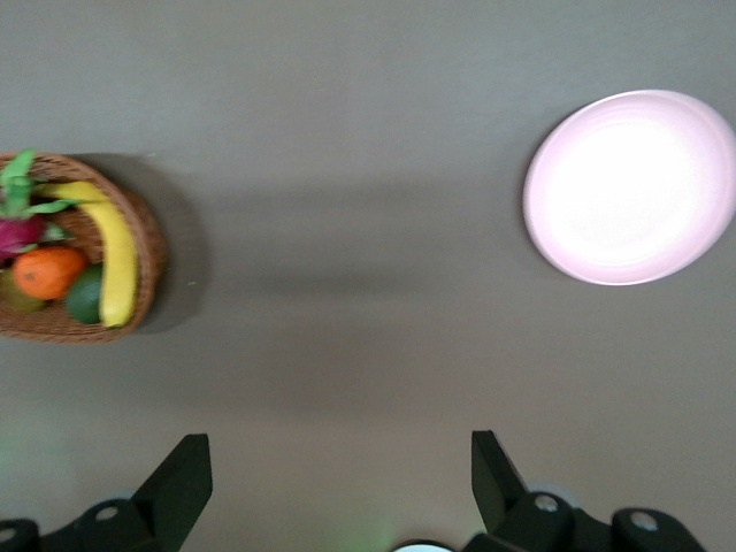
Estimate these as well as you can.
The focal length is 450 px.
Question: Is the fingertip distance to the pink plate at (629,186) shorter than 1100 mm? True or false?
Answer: True.

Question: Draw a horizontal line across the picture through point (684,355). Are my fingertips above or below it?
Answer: Below.

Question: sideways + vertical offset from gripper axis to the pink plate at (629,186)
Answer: Right by 285 mm; up by 120 mm.

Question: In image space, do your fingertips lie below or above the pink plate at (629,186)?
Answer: Below.

